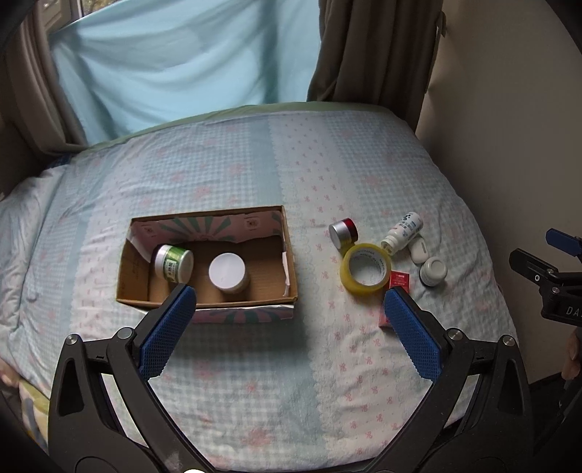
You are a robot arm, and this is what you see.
Estimate the camera's range to the spot at pixel x=318, y=275. A rough figure will do. The image puts the spot at pixel x=318, y=275 at a depth of 43 cm.
How far is the spot at pixel x=282, y=235 from where the picture was taken? A rough figure will do. The estimated depth of the spot at pixel x=282, y=235 from the camera is 45 cm.
how much behind the spot at pixel x=174, y=201 is the spot at pixel x=191, y=58
A rough figure will do. The difference in camera distance, the spot at pixel x=191, y=58 minus the spot at pixel x=174, y=201, is 17 cm.
